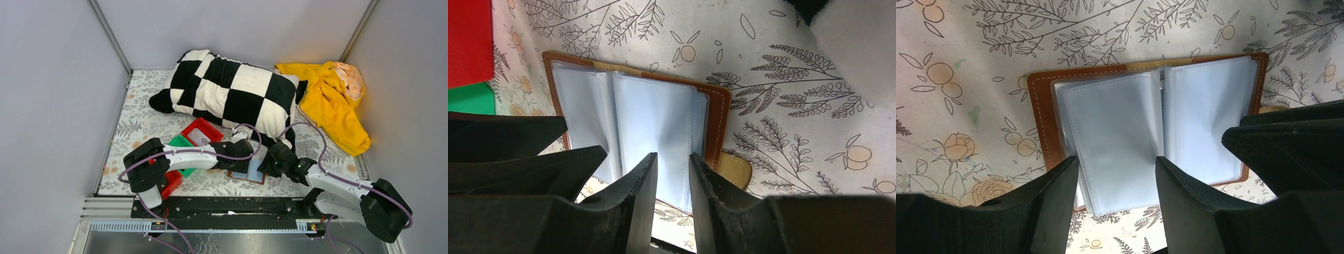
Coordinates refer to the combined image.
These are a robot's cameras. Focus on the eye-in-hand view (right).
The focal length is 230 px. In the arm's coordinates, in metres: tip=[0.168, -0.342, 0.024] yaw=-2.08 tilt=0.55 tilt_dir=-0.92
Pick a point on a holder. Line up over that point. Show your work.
Holder: at (1144, 116)
Going straight down, the gripper lands at: (1117, 156)
Gap right in the picture ≈ 0.018 m
Gap up in the picture ≈ 0.026 m
Picture right, in the arm's axes = (cos(yaw), sin(yaw)) = (cos(-2.08), sin(-2.08)) = (-0.487, -0.873)
Picture up, in the arm's axes = (-sin(yaw), cos(yaw)) = (0.873, -0.487)
Move = gap right · picture right + gap up · picture up = 0.018 · (-0.487, -0.873) + 0.026 · (0.873, -0.487) = (0.014, -0.028) m
Goal = tip + move = (0.168, -0.342) + (0.014, -0.028) = (0.182, -0.370) m
Length of the move = √(0.014² + (-0.028)²) = 0.031 m
Already lined up (within 0.02 m)? 0.031 ≥ 0.02, so no
